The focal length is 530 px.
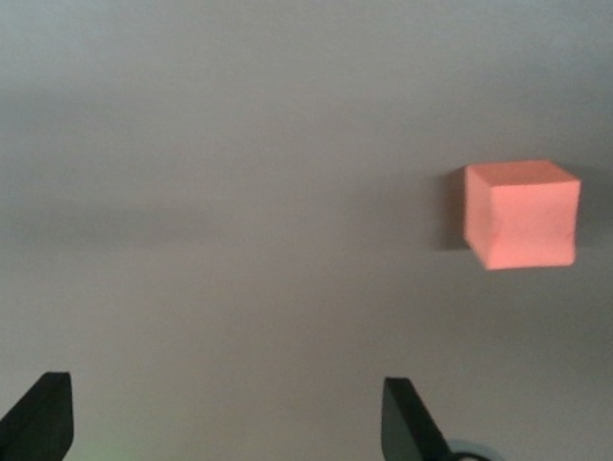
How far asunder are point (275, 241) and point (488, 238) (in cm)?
16.6

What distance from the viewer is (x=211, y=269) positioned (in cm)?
45.5

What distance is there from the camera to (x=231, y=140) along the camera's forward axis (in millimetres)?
412

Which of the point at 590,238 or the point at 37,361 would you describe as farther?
the point at 37,361

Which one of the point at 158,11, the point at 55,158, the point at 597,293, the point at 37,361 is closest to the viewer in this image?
the point at 158,11

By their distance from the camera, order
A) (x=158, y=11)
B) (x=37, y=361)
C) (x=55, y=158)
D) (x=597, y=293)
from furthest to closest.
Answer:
(x=37, y=361) > (x=597, y=293) > (x=55, y=158) > (x=158, y=11)

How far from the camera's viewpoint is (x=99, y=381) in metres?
0.50

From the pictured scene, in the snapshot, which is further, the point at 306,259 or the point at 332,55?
the point at 306,259

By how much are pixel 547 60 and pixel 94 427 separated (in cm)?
52.4

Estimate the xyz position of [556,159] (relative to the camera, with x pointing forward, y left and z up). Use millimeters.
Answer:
(414, -189, 54)

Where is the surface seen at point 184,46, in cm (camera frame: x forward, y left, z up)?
(38.5, 9.2, 13.8)

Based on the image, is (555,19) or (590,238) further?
(590,238)

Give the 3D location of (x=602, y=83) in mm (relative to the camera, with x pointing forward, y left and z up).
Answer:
(392, -213, 106)

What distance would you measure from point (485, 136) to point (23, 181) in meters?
0.38

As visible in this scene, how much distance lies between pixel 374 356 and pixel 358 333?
0.03 meters

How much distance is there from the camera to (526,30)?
1.242 ft

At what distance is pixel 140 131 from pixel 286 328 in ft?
0.70

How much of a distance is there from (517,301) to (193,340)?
284 mm

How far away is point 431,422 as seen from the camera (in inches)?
5.16

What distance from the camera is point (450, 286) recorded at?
456 mm

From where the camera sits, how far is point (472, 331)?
1.548 ft

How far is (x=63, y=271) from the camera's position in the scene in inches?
18.07

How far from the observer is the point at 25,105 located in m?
0.40
